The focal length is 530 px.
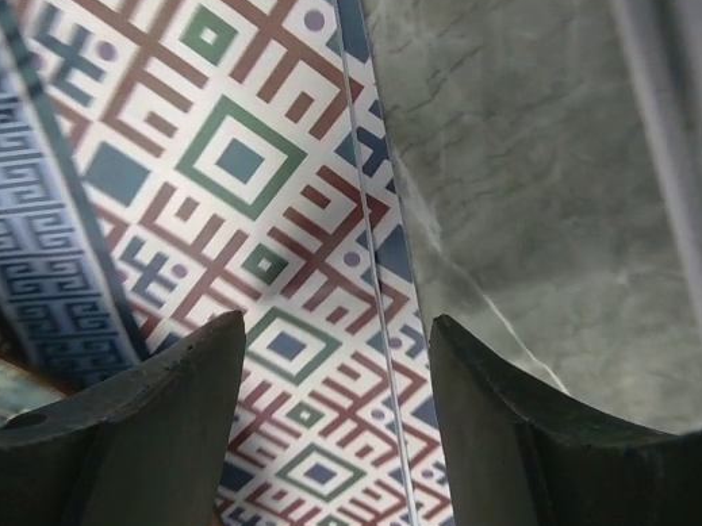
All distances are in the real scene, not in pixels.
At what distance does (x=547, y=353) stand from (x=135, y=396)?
0.398 feet

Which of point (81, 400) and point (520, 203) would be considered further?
point (520, 203)

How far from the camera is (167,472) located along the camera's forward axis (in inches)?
3.58

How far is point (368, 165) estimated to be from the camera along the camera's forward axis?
0.136m

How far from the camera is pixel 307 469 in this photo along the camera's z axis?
20.0cm

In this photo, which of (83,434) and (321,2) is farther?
(321,2)

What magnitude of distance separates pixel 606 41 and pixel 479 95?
29 millimetres

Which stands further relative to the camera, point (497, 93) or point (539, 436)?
point (497, 93)

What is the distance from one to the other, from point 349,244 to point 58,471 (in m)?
0.099

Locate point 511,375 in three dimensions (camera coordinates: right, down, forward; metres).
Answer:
(0.029, 0.020, 0.097)

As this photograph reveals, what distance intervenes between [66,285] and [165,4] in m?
0.092

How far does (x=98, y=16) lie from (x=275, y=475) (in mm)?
163

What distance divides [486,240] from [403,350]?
45 mm

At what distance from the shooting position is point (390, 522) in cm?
21.2

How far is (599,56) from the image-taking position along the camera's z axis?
118mm

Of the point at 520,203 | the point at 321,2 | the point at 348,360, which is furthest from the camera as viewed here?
the point at 348,360

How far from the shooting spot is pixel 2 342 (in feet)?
0.594

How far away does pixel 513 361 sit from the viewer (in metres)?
0.165

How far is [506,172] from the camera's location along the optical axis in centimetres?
13.4

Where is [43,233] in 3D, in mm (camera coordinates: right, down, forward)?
(-89, -9, 154)

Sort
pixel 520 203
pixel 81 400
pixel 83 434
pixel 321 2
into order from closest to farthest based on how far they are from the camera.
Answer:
1. pixel 83 434
2. pixel 81 400
3. pixel 321 2
4. pixel 520 203

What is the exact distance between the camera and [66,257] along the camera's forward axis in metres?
0.158

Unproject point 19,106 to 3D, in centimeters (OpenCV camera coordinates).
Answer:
(-8.5, -4.0, 13.6)
